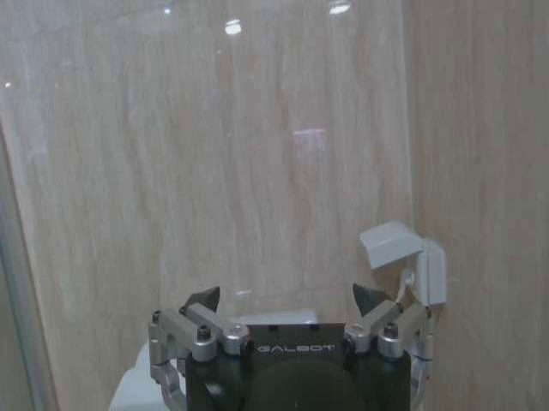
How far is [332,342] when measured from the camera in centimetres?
14.1

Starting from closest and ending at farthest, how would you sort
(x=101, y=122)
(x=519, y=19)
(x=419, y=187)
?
(x=519, y=19), (x=419, y=187), (x=101, y=122)

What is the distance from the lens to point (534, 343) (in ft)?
1.193

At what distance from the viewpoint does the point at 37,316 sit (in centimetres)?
79.4

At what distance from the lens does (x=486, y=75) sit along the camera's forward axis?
0.412m

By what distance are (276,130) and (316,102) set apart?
10.9cm

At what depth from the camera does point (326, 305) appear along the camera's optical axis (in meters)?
0.736

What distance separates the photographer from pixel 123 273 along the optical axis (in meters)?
0.765

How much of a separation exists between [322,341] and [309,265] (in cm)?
59.4

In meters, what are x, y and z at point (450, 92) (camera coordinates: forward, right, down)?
(0.499, 0.311, -0.158)

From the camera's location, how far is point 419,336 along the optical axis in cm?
16.6

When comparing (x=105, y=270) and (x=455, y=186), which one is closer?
(x=455, y=186)

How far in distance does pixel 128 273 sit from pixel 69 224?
19.0 cm

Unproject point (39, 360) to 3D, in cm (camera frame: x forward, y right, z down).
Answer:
(79.7, -68.4, 32.7)

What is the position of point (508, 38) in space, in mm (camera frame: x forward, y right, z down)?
(370, 306, -170)

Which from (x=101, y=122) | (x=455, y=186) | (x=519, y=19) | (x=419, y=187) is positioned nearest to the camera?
(x=519, y=19)

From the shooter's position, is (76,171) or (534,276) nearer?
(534,276)

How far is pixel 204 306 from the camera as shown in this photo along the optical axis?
170mm

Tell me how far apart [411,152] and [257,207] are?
1.275ft

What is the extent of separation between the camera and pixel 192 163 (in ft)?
2.357

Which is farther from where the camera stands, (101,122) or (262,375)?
(101,122)

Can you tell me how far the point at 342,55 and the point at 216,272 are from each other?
52.2cm

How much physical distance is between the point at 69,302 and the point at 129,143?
15.43 inches
